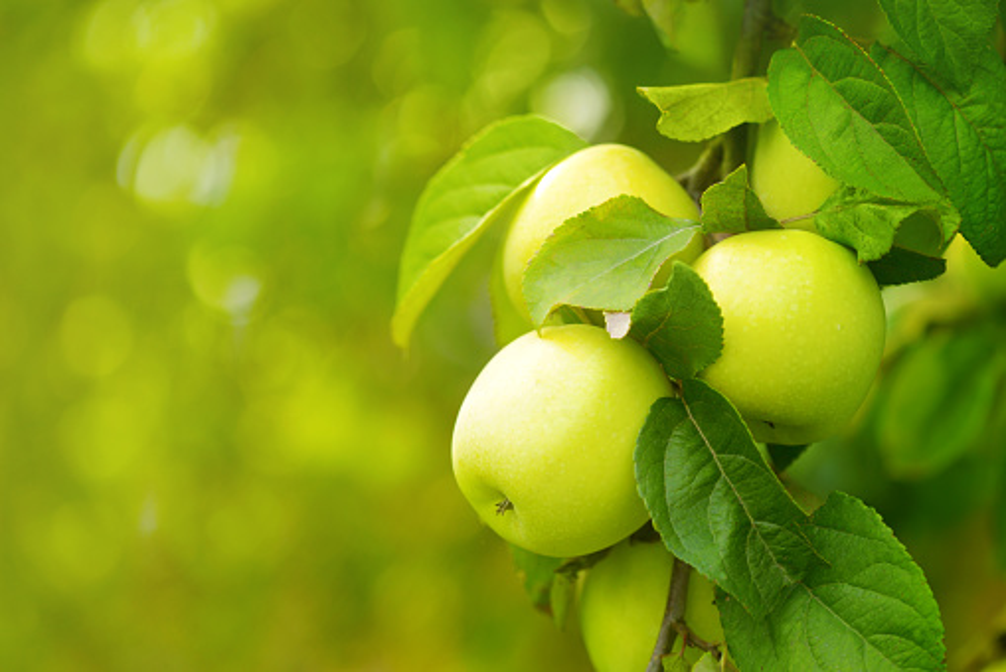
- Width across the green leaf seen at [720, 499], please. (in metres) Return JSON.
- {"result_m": 0.039}
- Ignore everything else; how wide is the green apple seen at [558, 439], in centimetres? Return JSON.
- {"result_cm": 7.3}
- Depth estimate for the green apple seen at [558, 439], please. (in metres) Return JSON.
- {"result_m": 0.475}
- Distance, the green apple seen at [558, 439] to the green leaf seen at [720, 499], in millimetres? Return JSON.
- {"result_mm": 53}
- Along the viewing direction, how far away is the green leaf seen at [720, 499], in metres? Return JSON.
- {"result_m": 0.468}
